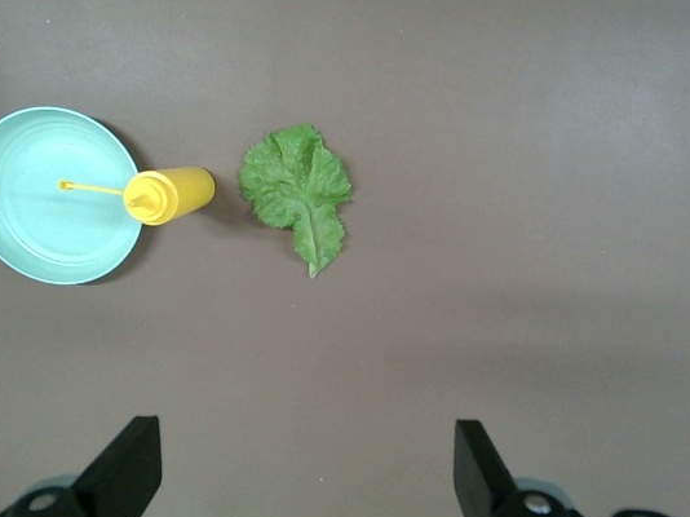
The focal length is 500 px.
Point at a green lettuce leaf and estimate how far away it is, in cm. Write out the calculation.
Pixel: (296, 190)
Edges: (261, 141), (343, 245)
Span in the image = √((343 - 261)² + (245 - 141)²) = 132 px
Physical span ≈ 15.0 cm
Distance = focal length · physical span / span in the image = 500 · 15.0 / 132 = 56.8 cm
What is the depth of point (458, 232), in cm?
57.8
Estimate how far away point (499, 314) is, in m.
0.596
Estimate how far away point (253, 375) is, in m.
0.617
